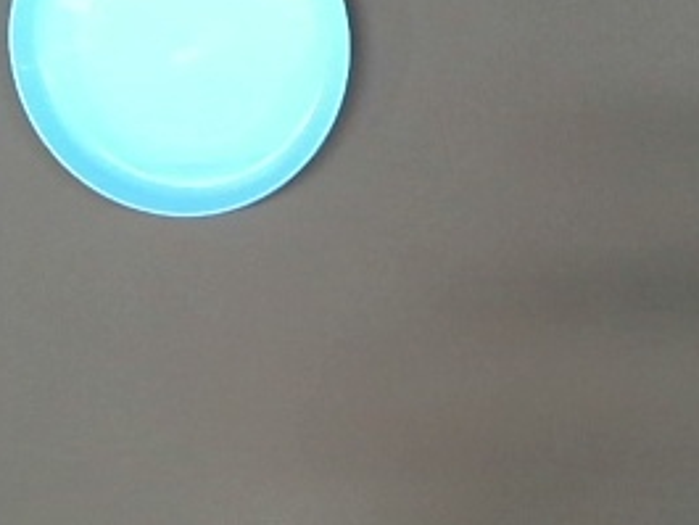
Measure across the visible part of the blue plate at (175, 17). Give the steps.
True size ≈ 18.4 cm
Opposite edges: (11, 42), (349, 42)
Apparent size = 349 - 11 = 338 px
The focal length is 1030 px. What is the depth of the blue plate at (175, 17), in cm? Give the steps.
Distance = focal length * true size / apparent size = 1030 * 18.4 / 338 = 56.1 cm
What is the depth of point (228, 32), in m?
0.559
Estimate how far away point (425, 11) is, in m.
0.558
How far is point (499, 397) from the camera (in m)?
0.609
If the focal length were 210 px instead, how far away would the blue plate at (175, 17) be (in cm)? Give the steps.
Distance = focal length * true size / apparent size = 210 * 18.4 / 338 = 11.4 cm
